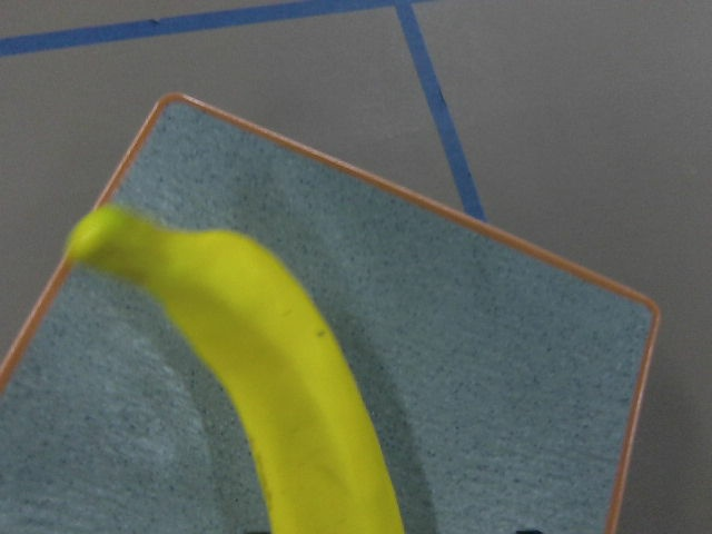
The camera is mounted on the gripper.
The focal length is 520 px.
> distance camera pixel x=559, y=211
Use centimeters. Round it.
28 centimeters
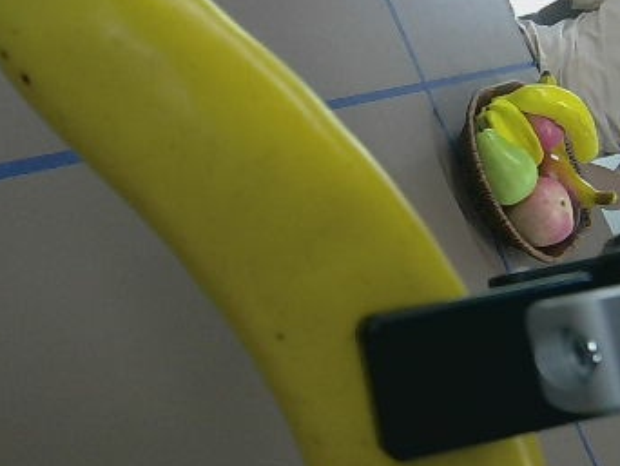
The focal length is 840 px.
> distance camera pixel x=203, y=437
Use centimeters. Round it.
57 centimeters
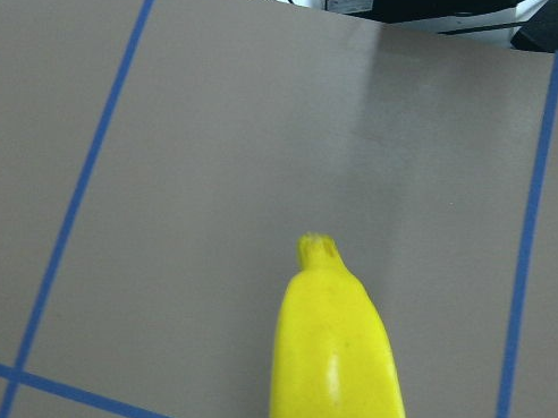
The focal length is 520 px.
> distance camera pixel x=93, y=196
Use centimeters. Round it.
49 centimeters
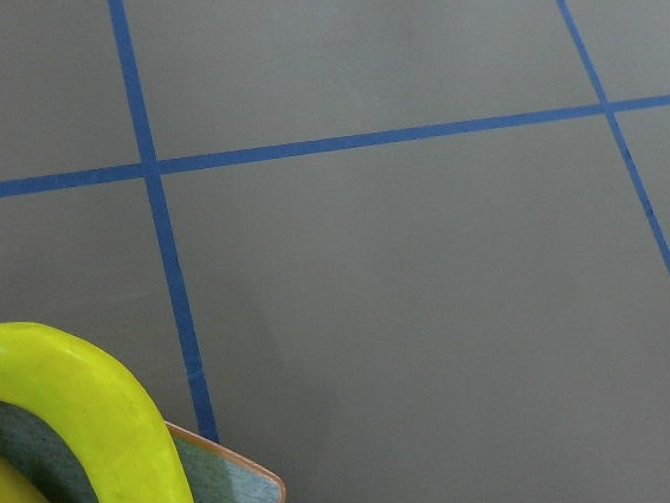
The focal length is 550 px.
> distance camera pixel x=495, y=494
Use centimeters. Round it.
37 centimeters
